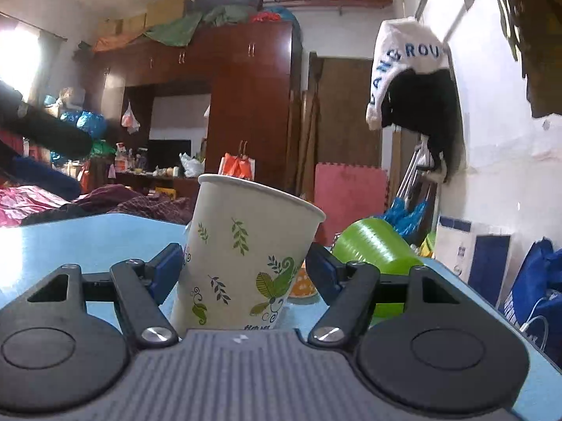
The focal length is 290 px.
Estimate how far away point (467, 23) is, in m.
0.869
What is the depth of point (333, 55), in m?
2.937
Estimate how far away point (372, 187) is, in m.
2.748
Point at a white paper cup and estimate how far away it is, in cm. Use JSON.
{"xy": [251, 233], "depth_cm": 10.6}
